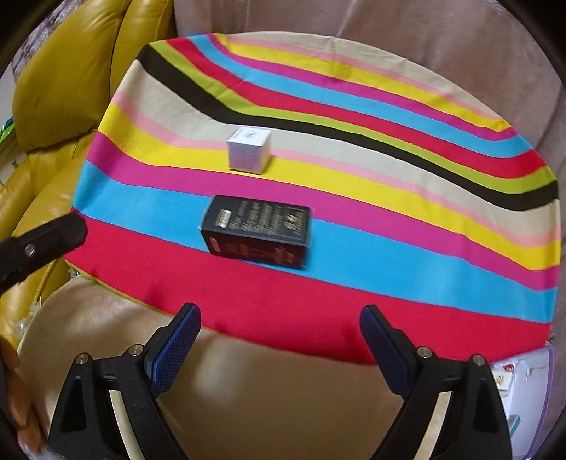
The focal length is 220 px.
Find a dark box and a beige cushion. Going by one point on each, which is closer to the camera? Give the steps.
Dark box: at (258, 230), depth ≈ 15.5 cm
Beige cushion: at (265, 396), depth ≈ 12.6 cm
Comparison: 12.6 < 15.5
Closer to the camera: beige cushion
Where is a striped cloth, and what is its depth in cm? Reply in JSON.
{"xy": [389, 226], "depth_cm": 21.3}
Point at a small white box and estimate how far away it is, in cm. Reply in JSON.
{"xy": [249, 150], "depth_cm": 21.7}
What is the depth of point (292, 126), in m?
0.317
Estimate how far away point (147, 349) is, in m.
0.067
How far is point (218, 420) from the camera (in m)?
0.113
